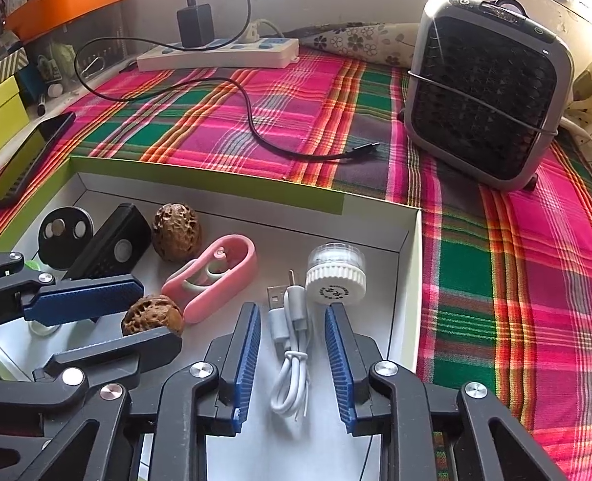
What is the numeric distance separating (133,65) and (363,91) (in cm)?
41.4

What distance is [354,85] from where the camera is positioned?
1.011 feet

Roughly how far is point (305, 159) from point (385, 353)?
0.473 feet

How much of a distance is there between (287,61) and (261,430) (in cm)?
39.7

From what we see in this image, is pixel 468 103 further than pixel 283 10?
No

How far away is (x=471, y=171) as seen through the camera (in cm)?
19.4

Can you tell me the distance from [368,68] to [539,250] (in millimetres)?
313

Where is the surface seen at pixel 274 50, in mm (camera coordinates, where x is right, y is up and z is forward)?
(-27, 241, 327)

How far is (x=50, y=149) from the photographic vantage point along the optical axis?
24.5cm

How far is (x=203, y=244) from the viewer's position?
0.164 metres

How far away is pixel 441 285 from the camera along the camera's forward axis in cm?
14.9

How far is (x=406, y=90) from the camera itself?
0.309m

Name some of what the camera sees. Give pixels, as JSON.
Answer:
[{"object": "cable", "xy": [290, 356]}]

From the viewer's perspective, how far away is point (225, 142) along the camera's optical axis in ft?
0.739

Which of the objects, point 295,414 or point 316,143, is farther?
point 316,143

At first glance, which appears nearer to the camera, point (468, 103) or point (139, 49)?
point (468, 103)

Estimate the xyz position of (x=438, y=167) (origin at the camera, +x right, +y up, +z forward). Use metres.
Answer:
(0.112, 0.056, 0.212)

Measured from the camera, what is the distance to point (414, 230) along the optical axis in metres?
0.134
